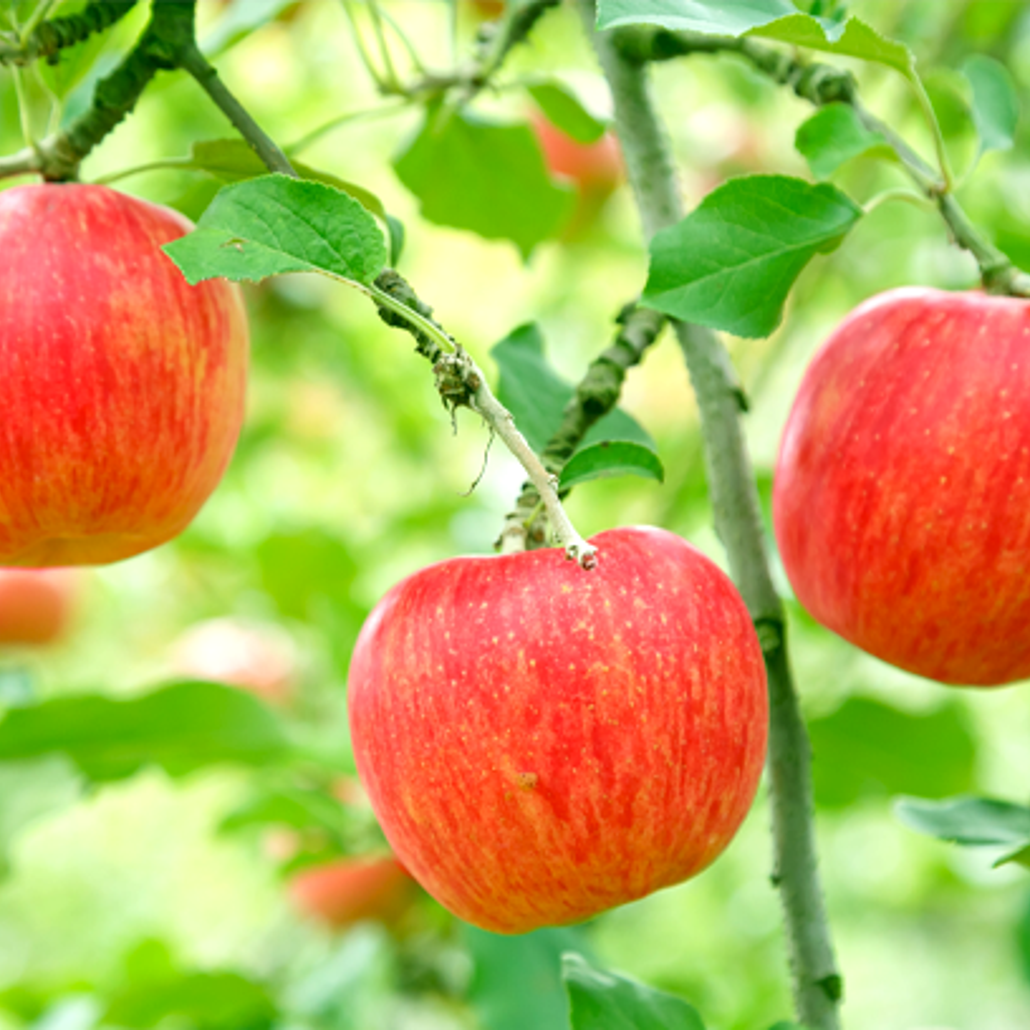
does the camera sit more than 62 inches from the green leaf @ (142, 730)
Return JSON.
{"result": false}

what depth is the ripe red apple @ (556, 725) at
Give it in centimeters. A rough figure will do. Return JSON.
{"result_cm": 41}

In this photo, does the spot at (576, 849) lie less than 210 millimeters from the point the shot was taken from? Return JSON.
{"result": false}

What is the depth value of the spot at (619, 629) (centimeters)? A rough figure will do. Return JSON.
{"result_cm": 41}

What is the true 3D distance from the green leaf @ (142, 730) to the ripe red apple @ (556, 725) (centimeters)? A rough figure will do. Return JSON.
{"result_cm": 29}

